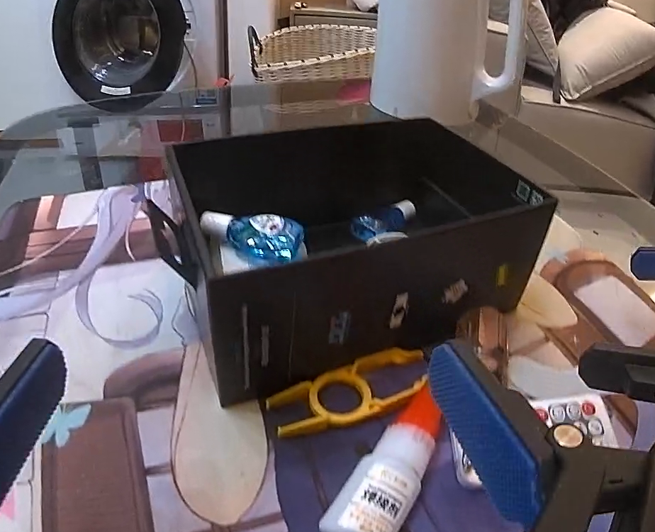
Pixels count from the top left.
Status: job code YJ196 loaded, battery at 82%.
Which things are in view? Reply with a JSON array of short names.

["black box", "blue items with white ends", "yellow plastic tool", "white bottle with orange-red cap", "remote control", "white jug", "basket", "washing machine", "sofa", "cushions", "illustrated table covering", "blue and black gripper parts"]

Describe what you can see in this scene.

An open black box holding blue items with white ends stands on a table with a colourful illustrated covering. In front of it are a yellow plastic tool with a ring in the middle, a white bottle with an orange-red cap and a light-coloured remote control. A white jug, a basket, a front-loading washing machine and a sofa with cushions are behind it.

Estimate how far from the lens the sofa at (584, 123) is. A rough figure will do.

About 1078 millimeters.

Distance, point (269, 163) to the black open box at (365, 305)? A rough figure will do.

About 114 millimeters.

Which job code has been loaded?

The loaded job code is YJ196.

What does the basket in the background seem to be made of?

It seems to be made of woven wicker or a similar material.

